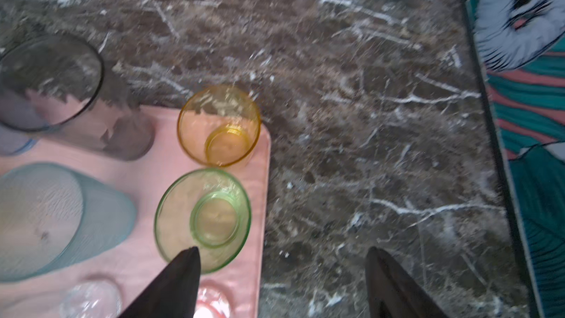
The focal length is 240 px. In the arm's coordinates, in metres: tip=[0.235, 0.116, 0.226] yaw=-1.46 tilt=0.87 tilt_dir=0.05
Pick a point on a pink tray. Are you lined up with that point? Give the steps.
Pink tray: pixel (133, 263)
Spot straight below the gripper: (266, 244)
Gap right in the image ≈ -0.152 m
Gap up in the image ≈ -0.017 m
Image right, in the arm's axes = (cos(yaw), sin(yaw)) = (cos(-1.46), sin(-1.46)) = (0.111, -0.994)
Image up, in the arm's axes = (-sin(yaw), cos(yaw)) = (0.994, 0.111)
Move = gap right × image right + gap up × image up = -0.152 × (0.111, -0.994) + (-0.017) × (0.994, 0.111) = (-0.034, 0.149) m
New position = tip + move = (0.235, 0.116) + (-0.034, 0.149) = (0.201, 0.265) m
Length of the move = √((-0.034)² + 0.149²) = 0.153 m
Lined up (within 0.02 m)? 0.153 ≥ 0.02, so no
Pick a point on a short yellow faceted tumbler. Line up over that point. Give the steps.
Short yellow faceted tumbler: pixel (222, 146)
Spot straight below the gripper: (266, 244)
Gap right in the image ≈ -0.062 m
Gap up in the image ≈ 0.114 m
Image right, in the arm's axes = (cos(yaw), sin(yaw)) = (cos(-1.46), sin(-1.46)) = (0.111, -0.994)
Image up, in the arm's axes = (-sin(yaw), cos(yaw)) = (0.994, 0.111)
Move = gap right × image right + gap up × image up = -0.062 × (0.111, -0.994) + 0.114 × (0.994, 0.111) = (0.106, 0.074) m
New position = tip + move = (0.235, 0.116) + (0.106, 0.074) = (0.341, 0.190) m
Length of the move = √(0.106² + 0.074²) = 0.129 m
Lined up before moving (within 0.02 m)? 0.129 ≥ 0.02, so no
